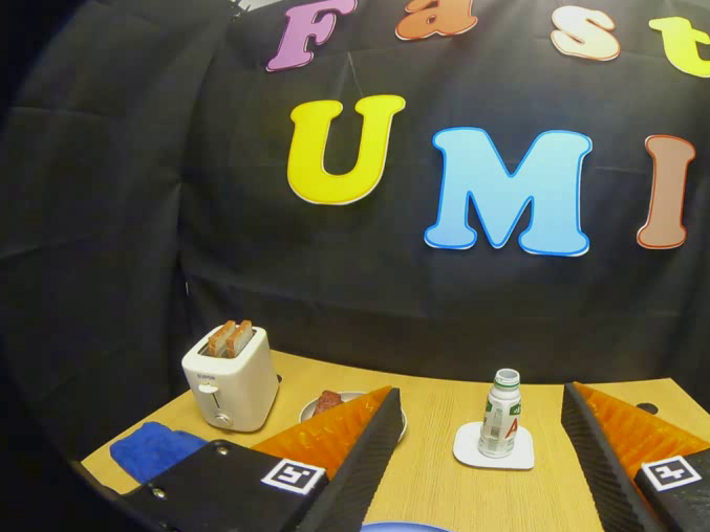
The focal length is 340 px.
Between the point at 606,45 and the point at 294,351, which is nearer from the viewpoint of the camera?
the point at 606,45

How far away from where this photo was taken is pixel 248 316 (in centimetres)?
97.4

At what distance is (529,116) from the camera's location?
22.76 inches

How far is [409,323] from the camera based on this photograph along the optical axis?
76.8 cm

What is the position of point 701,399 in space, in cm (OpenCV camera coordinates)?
(82.6, 43.5, 47.7)

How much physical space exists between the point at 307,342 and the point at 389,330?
0.244 m

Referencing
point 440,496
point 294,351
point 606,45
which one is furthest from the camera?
point 294,351

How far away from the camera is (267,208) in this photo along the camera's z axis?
0.875 metres

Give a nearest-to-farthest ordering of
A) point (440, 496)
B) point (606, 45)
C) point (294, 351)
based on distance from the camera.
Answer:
point (440, 496) < point (606, 45) < point (294, 351)

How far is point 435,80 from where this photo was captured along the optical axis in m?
0.648

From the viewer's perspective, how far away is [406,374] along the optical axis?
807 millimetres

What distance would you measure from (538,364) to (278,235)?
0.722 meters

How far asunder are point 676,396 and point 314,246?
3.178 feet

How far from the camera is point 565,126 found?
1.800 ft

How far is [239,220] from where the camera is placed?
923 millimetres

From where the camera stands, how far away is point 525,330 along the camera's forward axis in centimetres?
66.2

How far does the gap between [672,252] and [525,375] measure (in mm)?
470

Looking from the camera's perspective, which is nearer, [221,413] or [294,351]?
[221,413]

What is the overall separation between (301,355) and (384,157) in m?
0.617

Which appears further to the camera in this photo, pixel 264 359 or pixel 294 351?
pixel 294 351

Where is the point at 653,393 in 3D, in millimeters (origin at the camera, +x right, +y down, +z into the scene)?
(645, 365, 517)

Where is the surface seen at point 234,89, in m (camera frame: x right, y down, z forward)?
(-0.439, -0.593, 0.901)

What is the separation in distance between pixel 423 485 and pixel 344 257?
56.4cm
